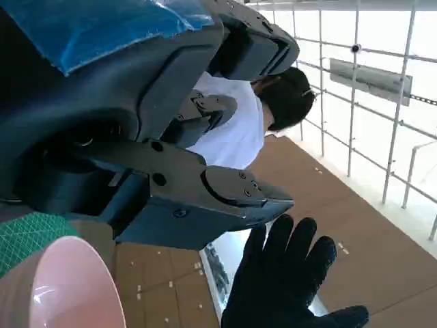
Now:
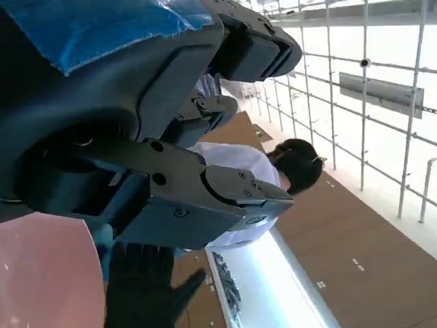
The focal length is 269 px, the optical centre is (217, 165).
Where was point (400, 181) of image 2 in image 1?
[385, 168]
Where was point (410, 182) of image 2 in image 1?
[394, 169]
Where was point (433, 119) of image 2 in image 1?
[420, 106]
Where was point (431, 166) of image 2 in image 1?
[416, 153]
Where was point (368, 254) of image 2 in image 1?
[353, 238]
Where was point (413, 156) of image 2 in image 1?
[399, 143]
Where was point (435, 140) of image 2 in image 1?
[420, 127]
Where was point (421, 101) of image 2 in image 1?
[409, 89]
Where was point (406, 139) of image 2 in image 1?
[393, 126]
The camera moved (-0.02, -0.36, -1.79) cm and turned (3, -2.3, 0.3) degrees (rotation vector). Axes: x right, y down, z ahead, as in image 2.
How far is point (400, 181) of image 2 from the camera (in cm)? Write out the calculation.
Same point in image 1: (385, 168)
Lens distortion: small
With the camera's turn undone = (385, 168) rotated by (-3, 2.3, -0.3) degrees = (401, 181)
Parallax in x = 401 - 400 = 1 px, too small to triangulate
Estimated depth ≈ 264.4 cm
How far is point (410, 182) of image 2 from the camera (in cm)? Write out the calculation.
Same point in image 1: (394, 169)
Lens distortion: small
With the camera's turn undone = (394, 169) rotated by (-3, 2.3, -0.3) degrees = (410, 182)
Parallax in x = 410 - 410 = 0 px, too small to triangulate
Estimated depth ≈ 256.0 cm
